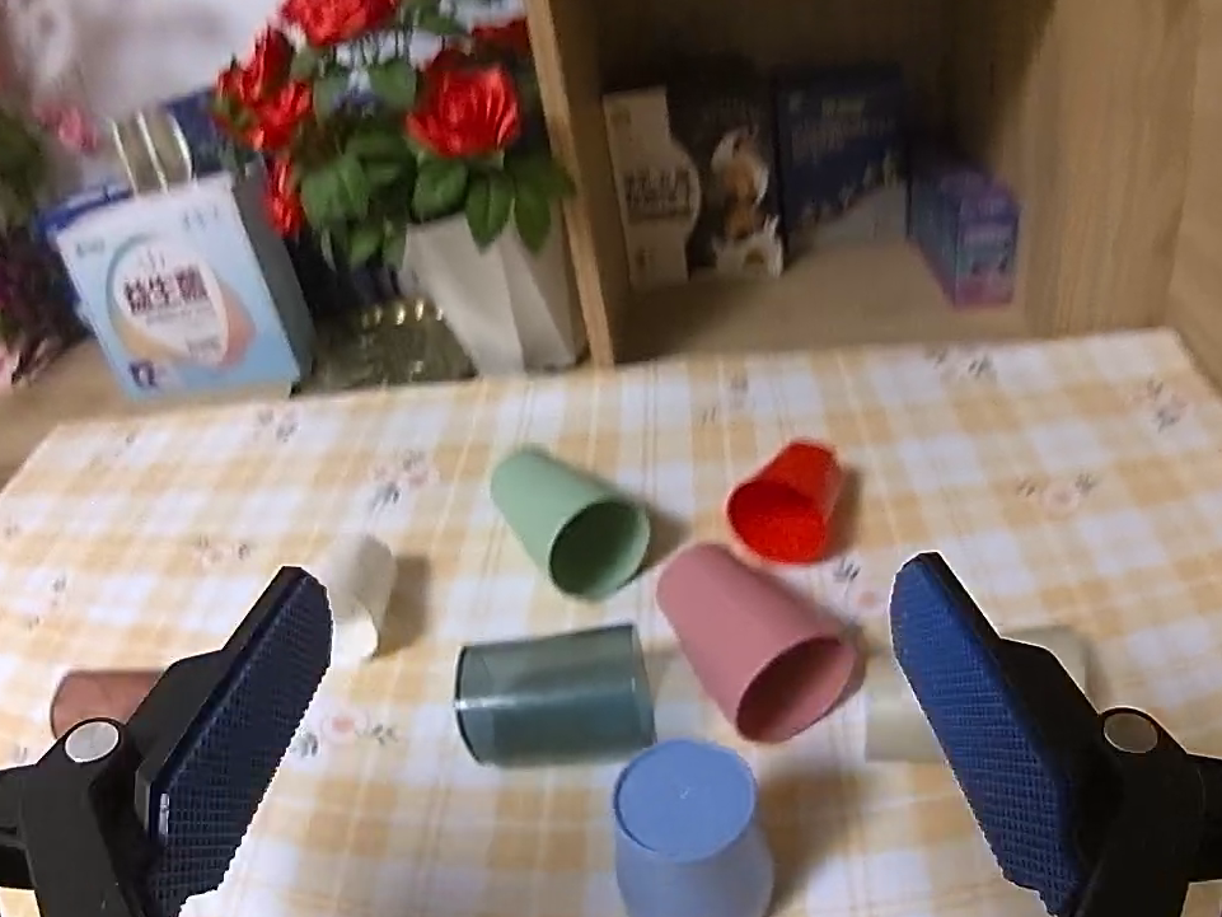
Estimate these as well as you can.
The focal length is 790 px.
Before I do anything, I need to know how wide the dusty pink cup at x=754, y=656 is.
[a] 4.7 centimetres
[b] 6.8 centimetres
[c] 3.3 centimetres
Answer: [b] 6.8 centimetres
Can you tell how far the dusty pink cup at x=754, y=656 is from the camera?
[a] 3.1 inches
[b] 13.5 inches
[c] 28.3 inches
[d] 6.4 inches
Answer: [b] 13.5 inches
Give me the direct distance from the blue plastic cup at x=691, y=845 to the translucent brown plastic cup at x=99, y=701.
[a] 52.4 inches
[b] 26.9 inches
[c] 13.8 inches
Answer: [c] 13.8 inches
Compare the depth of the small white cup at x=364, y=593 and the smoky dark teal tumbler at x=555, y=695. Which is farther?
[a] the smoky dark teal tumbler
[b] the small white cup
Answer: [b] the small white cup
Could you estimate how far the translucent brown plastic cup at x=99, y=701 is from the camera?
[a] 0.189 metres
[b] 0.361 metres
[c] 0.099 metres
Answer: [b] 0.361 metres
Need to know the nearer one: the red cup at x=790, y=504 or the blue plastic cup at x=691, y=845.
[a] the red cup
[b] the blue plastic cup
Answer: [b] the blue plastic cup
